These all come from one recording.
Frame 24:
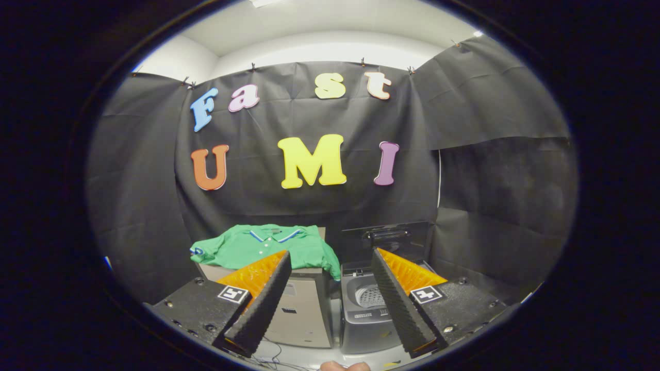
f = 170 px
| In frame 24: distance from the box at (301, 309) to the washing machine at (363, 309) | 19.4cm |
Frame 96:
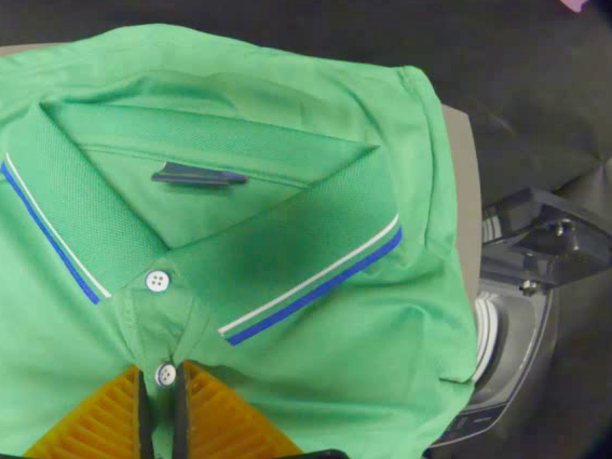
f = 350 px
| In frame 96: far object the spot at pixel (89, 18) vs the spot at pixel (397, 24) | The spot at pixel (397, 24) |
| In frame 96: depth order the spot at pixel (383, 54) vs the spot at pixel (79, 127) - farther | The spot at pixel (383, 54) |
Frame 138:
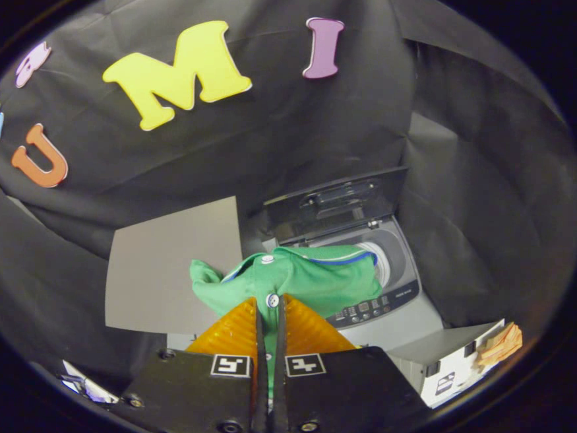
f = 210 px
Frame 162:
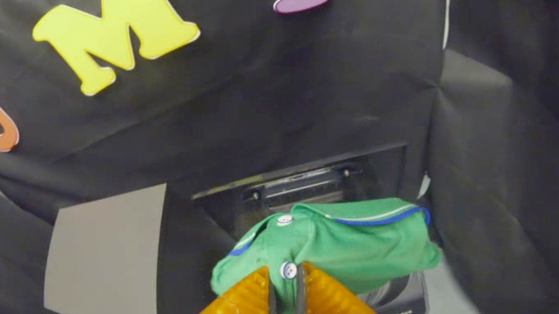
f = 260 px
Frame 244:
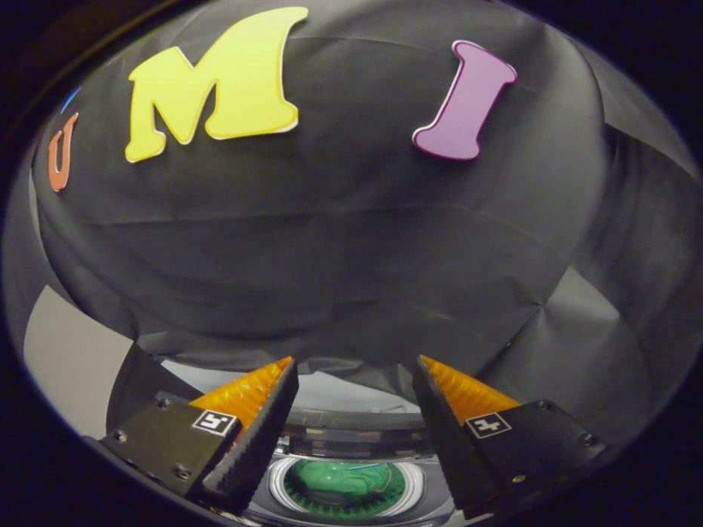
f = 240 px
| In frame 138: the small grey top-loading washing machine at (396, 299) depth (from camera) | 48.6cm |
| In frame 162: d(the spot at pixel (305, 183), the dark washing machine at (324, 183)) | 3.2cm |
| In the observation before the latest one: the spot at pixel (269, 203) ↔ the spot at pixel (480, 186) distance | 66.1cm |
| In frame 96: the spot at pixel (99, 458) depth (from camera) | 6.0cm |
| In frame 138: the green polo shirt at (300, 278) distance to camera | 14.0cm |
